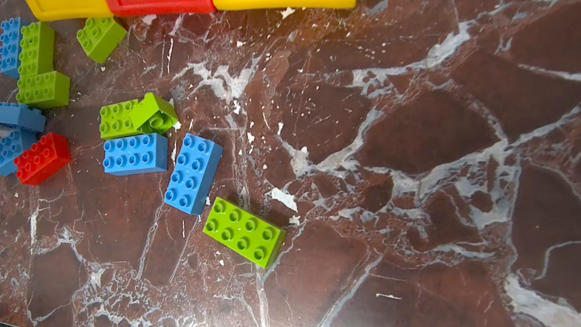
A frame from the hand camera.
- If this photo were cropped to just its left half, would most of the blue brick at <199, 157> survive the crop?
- yes
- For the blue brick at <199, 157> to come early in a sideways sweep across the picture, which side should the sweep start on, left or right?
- left
